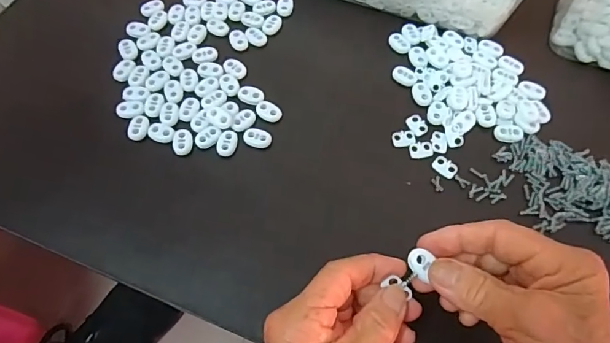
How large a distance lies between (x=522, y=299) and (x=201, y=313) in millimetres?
200

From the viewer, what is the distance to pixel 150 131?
356 millimetres

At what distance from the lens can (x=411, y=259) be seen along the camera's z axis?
25.6cm

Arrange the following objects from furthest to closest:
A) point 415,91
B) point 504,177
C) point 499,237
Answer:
point 415,91 > point 504,177 > point 499,237

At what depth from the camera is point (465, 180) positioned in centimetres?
34.1

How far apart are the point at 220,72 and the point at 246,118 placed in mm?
55

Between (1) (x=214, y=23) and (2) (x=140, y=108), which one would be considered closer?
(2) (x=140, y=108)

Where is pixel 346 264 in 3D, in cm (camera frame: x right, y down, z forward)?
(2.3, 5.1, 24.2)

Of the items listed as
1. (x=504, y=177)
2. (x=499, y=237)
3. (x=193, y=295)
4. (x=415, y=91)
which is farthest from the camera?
(x=415, y=91)

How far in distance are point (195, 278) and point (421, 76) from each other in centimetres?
25.0

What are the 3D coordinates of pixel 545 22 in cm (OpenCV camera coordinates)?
(22.3, -13.9, 40.7)

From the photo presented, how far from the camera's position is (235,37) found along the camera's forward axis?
1.320ft

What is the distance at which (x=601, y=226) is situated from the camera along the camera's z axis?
32.4cm

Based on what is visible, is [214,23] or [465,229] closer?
[465,229]

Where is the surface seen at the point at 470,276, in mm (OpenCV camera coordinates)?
(91, 57, 241)

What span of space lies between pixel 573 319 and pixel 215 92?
0.297 metres

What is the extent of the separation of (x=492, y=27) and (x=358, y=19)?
0.395 ft

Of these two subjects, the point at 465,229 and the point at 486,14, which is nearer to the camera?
the point at 465,229

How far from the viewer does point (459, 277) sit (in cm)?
24.3

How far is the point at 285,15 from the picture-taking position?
1.373 ft

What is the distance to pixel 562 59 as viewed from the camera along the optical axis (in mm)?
398

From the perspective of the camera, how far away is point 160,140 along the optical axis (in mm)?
355

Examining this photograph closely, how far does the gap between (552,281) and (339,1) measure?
0.318m
